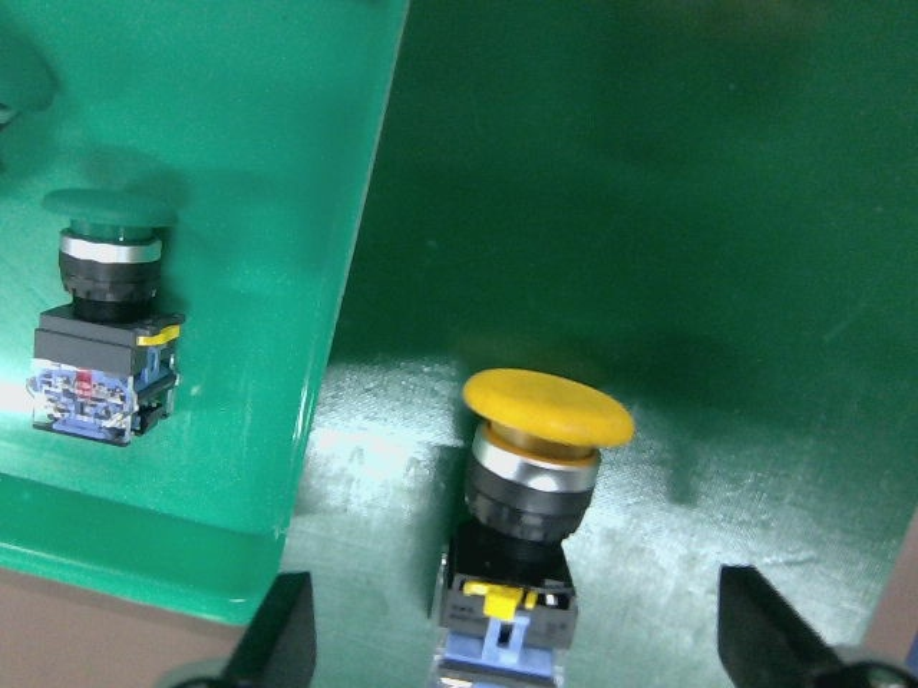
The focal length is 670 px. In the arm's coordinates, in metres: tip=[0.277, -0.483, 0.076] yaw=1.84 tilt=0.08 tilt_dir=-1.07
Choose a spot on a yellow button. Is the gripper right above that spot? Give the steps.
Yellow button: pixel (550, 407)
Where the gripper would land: (511, 584)
Error right in the picture ≈ 0.009 m
Error up in the picture ≈ 0.045 m
Picture right, in the arm's axes = (cos(yaw), sin(yaw)) = (cos(1.84), sin(1.84)) = (-0.266, 0.964)
Picture up, in the arm's axes = (-sin(yaw), cos(yaw)) = (-0.964, -0.266)
Move = error right * picture right + error up * picture up = 0.009 * (-0.266, 0.964) + 0.045 * (-0.964, -0.266) = (-0.046, -0.003) m
Goal = tip + move = (0.277, -0.483) + (-0.046, -0.003) = (0.231, -0.486) m
Length of the move = sqrt((-0.046)^2 + (-0.003)^2) = 0.046 m
Lined up (within 0.02 m)? 0.046 >= 0.02, so no
